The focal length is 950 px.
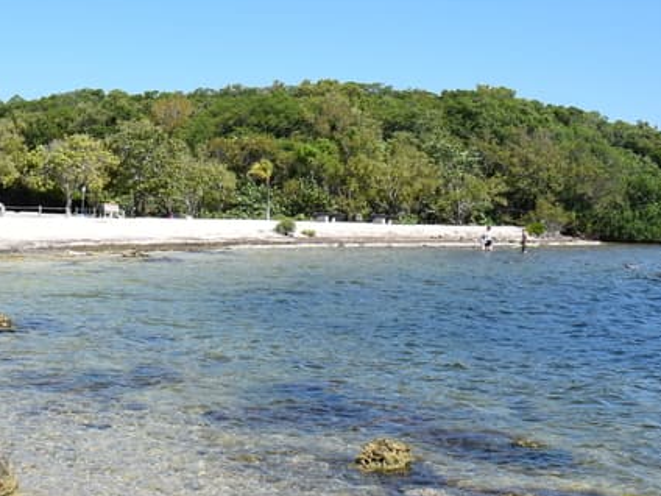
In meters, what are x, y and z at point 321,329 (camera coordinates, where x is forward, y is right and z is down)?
(29.46, -0.31, 2.52)

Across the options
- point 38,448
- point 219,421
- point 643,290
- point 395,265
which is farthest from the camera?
point 395,265

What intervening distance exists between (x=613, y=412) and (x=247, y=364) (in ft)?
25.4

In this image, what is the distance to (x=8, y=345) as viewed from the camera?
22536 mm

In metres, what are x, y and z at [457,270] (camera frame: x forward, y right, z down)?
(65.59, 8.13, 1.59)

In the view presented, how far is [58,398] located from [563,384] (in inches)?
451

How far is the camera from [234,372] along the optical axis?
20839 millimetres

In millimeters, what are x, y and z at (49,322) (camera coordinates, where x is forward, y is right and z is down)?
(27447, -8366, 2207)

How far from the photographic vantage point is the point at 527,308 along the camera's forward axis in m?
41.6

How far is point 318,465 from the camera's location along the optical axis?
44.2ft

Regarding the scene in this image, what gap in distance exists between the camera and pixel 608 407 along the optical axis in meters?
19.7

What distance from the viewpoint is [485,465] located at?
14187 millimetres

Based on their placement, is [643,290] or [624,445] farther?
[643,290]

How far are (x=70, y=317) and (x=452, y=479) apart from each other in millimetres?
18398

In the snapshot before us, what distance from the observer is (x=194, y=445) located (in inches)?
554

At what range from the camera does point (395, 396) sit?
62.7ft

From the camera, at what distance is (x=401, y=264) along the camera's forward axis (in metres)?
68.8

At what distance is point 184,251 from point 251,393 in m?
52.1

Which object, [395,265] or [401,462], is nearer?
[401,462]

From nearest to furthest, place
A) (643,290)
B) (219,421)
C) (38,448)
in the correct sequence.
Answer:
(38,448) < (219,421) < (643,290)

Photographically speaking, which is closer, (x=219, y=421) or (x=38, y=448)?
(x=38, y=448)

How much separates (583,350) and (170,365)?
43.1ft

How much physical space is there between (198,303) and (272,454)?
22005 millimetres
